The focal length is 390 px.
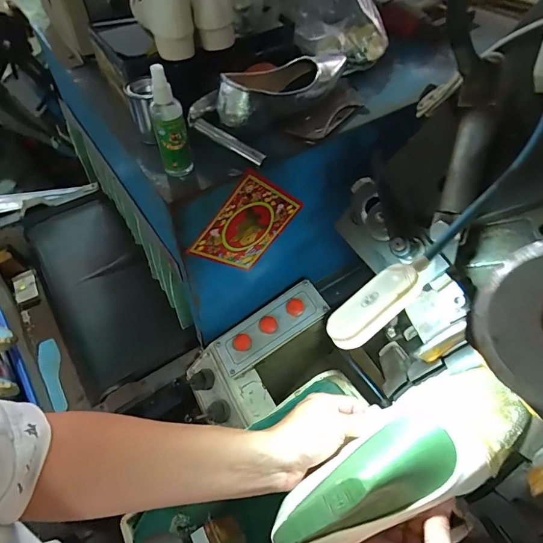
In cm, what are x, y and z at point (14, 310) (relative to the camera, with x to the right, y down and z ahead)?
(-70.1, 10.6, 106.0)

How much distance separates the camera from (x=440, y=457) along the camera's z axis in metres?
0.345

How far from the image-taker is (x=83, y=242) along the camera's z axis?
1146 mm

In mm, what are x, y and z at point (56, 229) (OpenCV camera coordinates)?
(-620, -121, 1122)

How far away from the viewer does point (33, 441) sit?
338mm

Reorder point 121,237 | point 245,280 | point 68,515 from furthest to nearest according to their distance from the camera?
point 121,237 → point 245,280 → point 68,515

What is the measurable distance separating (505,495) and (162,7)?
722mm

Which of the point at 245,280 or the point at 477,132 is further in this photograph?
the point at 245,280

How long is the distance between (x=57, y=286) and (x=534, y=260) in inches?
43.90

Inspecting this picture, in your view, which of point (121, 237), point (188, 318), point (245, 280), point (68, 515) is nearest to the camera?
point (68, 515)

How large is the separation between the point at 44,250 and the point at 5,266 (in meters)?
0.114

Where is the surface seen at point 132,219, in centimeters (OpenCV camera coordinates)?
(-31.3, -11.7, 87.2)

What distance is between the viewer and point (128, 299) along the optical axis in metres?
0.999

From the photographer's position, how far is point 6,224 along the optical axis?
109.0cm

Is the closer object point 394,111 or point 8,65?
point 394,111

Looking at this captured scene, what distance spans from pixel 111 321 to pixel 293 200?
1.999ft

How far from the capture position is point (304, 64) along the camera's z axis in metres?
0.623

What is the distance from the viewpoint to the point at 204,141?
1.894 feet

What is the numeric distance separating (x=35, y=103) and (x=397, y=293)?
1624 millimetres

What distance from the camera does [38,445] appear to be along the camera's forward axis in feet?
1.116

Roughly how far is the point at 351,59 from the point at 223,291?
0.460 m

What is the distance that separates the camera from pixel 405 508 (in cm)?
35.4

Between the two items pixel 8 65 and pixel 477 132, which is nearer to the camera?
pixel 477 132
